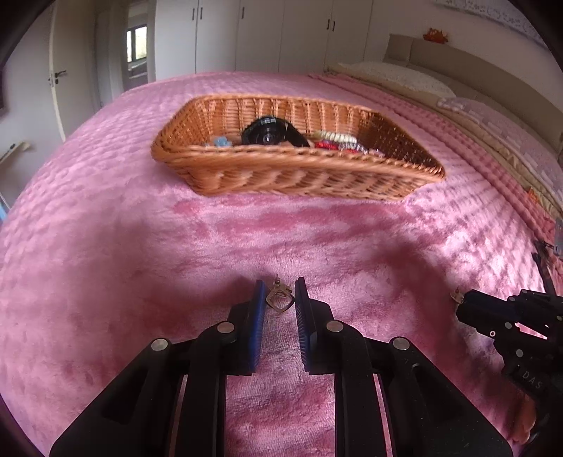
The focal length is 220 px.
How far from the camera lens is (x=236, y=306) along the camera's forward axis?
0.319 feet

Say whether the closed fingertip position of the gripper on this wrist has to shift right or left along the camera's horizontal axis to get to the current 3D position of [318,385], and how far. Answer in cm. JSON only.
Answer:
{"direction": "right", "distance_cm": 2.0}

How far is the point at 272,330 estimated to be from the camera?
116mm

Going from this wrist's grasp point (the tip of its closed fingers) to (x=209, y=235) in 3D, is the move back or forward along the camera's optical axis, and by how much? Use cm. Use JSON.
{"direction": "forward", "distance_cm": 2.8}

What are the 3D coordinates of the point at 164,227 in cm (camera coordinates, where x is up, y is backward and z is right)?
(0.4, -15.8, -9.5)

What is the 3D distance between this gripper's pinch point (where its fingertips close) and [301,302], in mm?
32

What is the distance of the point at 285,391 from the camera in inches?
3.58

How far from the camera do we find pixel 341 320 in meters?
0.124

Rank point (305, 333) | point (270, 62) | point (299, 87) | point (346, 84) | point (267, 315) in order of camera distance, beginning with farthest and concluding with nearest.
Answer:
point (270, 62)
point (346, 84)
point (299, 87)
point (267, 315)
point (305, 333)

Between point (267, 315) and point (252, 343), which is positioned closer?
point (252, 343)

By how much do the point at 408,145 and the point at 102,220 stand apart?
1.165 feet

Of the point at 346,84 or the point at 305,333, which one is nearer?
the point at 305,333

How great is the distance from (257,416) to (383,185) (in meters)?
0.214

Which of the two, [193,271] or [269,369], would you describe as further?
[193,271]

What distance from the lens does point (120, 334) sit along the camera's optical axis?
3.71 inches

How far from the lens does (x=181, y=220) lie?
16.6 centimetres

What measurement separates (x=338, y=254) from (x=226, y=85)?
0.738m

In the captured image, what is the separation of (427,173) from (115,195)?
12.44 inches

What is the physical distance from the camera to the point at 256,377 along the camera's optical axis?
0.312 ft

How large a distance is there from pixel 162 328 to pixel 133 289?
0.036 m

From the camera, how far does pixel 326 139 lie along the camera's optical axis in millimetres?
240

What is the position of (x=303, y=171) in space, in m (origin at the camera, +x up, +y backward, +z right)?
(0.049, -0.168, 0.018)

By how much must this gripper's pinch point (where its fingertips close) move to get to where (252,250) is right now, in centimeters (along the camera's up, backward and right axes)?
(2.2, -2.4, -2.1)

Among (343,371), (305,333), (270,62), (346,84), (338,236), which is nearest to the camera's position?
(343,371)

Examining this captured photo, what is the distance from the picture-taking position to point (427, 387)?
45mm

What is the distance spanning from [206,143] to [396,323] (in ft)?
0.893

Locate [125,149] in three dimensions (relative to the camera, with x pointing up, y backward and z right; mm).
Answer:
(124, -246, -234)
